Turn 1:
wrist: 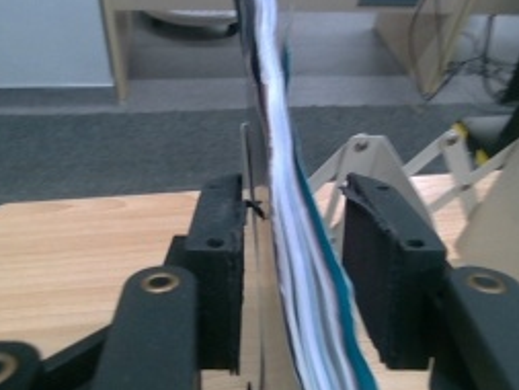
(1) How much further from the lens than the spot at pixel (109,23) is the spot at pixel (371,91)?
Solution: Measured from the camera, the spot at pixel (371,91) sits behind the spot at pixel (109,23) by 40 cm.
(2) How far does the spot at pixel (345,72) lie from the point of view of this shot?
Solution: The camera sees the spot at pixel (345,72) at a depth of 187 cm.
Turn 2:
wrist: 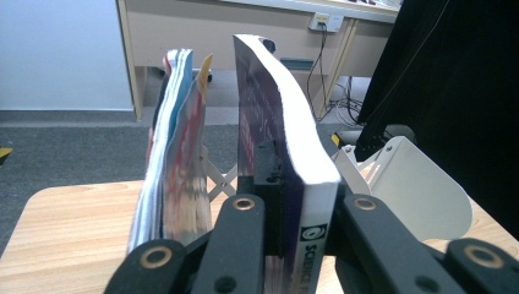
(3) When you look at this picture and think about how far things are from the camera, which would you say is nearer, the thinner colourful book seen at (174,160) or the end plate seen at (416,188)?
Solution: Checking the thinner colourful book seen at (174,160) against the end plate seen at (416,188), the one with less depth is the thinner colourful book.
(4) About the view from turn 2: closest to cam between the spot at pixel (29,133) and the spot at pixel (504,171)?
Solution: Comparing the spot at pixel (29,133) with the spot at pixel (504,171), the nearer to the camera is the spot at pixel (504,171).
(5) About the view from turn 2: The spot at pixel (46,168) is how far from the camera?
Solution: The distance between the lens and the spot at pixel (46,168) is 123 cm.
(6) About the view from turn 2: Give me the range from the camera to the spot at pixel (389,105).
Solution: The depth of the spot at pixel (389,105) is 148 cm.
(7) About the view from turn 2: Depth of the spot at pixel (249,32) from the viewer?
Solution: The camera depth at the spot at pixel (249,32) is 140 cm.
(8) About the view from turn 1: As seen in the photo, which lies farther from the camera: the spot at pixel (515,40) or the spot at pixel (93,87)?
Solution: Of the pair the spot at pixel (515,40) and the spot at pixel (93,87), the one farther out is the spot at pixel (515,40).
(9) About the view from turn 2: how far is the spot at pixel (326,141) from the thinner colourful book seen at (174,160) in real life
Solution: From the thinner colourful book seen at (174,160) to the spot at pixel (326,141) it is 168 cm.
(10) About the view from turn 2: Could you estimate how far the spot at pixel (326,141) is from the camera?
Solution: The estimated depth of the spot at pixel (326,141) from the camera is 174 cm.
